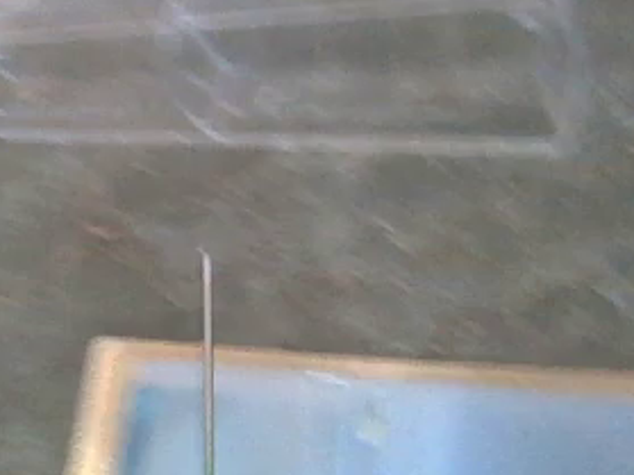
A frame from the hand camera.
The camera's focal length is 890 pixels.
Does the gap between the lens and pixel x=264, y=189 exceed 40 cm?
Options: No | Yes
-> No
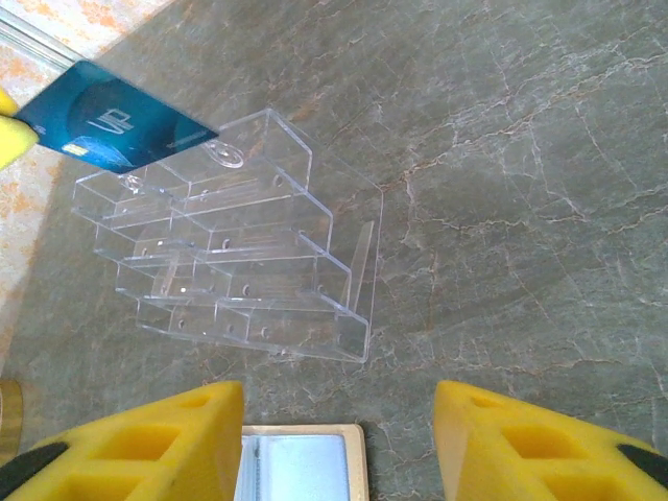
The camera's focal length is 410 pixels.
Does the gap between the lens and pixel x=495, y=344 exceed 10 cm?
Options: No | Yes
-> Yes
